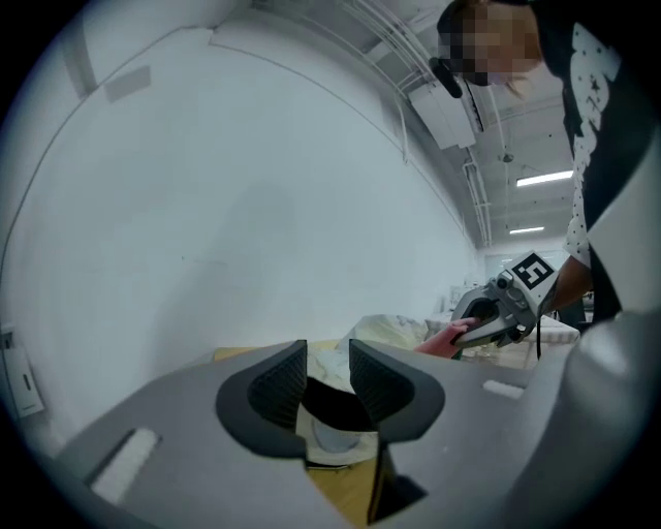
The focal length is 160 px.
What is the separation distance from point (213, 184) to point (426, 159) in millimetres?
2256

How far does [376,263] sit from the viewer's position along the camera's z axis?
0.795 meters

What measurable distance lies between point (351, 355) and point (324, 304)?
20.11 inches

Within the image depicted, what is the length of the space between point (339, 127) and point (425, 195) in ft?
3.547

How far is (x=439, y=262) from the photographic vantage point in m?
1.420

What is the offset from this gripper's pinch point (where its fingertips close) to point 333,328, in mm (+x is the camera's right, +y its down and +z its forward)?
(0, 220, 501)

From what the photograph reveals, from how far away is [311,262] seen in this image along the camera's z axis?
0.576 metres

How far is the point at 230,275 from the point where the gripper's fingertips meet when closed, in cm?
43.2

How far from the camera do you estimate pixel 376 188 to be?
85.1 cm

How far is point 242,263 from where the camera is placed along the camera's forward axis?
43.6 centimetres

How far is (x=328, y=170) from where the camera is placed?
65.6 cm

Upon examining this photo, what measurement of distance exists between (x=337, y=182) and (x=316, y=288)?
0.491 m

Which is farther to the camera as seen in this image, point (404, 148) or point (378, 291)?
point (404, 148)

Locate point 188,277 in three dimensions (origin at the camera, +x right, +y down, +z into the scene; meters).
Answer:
(-0.395, 0.043, 0.341)

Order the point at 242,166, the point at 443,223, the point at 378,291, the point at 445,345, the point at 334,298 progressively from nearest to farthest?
the point at 445,345, the point at 242,166, the point at 334,298, the point at 378,291, the point at 443,223

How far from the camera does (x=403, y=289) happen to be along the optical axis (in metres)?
0.944

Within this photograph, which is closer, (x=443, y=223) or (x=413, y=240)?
(x=413, y=240)

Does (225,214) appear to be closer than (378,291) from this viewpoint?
Yes

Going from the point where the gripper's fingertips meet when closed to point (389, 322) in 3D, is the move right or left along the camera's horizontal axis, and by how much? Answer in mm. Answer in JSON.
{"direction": "right", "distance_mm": 121}

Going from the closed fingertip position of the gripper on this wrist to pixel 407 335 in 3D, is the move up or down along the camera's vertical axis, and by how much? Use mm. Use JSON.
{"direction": "down", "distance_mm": 96}

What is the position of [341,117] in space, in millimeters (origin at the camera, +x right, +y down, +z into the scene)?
(61, -876, 738)

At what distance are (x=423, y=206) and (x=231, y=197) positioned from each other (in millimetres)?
1488

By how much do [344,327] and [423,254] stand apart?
3.115 ft

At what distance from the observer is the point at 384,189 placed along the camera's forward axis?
35.63 inches

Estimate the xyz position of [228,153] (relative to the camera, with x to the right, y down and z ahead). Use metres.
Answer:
(-0.349, -0.370, 0.409)

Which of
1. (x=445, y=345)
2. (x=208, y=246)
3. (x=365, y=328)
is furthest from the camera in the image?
(x=208, y=246)

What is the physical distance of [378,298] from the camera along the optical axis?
78.9 centimetres
